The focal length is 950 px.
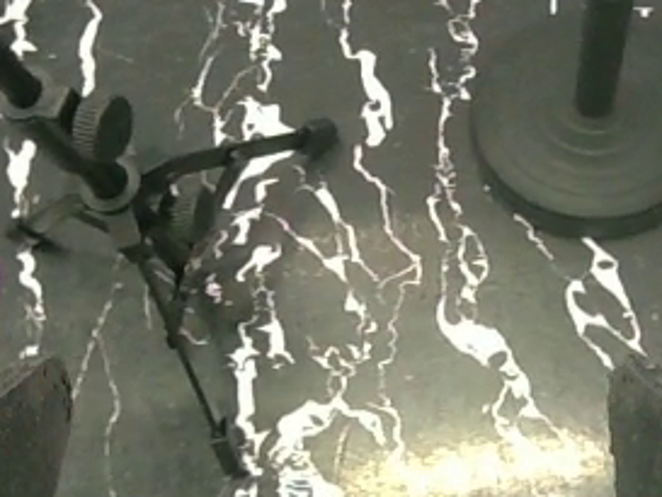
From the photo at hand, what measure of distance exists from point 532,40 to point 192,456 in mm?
241

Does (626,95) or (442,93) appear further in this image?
(442,93)

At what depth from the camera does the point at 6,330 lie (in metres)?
0.442

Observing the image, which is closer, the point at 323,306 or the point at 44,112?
the point at 44,112

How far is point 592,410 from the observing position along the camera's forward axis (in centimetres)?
38.4

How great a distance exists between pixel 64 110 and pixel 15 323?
0.189 metres

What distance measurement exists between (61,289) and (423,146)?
0.593 ft

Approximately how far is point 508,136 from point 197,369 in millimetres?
170

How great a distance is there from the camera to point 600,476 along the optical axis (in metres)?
0.375

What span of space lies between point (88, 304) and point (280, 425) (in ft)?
0.357

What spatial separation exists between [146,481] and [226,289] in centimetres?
9.0

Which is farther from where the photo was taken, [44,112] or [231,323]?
[231,323]

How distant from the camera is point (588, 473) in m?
0.375

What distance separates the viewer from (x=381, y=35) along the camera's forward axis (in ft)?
1.530

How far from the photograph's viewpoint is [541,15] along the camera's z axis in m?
0.455

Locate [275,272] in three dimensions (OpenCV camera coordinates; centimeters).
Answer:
(-2.5, 1.1, 43.0)

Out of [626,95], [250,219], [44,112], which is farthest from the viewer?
[250,219]

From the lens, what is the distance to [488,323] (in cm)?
40.5

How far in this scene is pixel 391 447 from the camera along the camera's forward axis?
1.288 ft

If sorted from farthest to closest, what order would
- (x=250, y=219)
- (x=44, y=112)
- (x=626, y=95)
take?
1. (x=250, y=219)
2. (x=626, y=95)
3. (x=44, y=112)

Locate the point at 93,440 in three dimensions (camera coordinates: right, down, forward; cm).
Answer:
(-10.4, 8.4, 41.6)

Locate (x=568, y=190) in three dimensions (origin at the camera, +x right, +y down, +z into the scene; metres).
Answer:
(0.101, -0.025, 0.403)

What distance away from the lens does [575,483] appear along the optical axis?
37.5cm
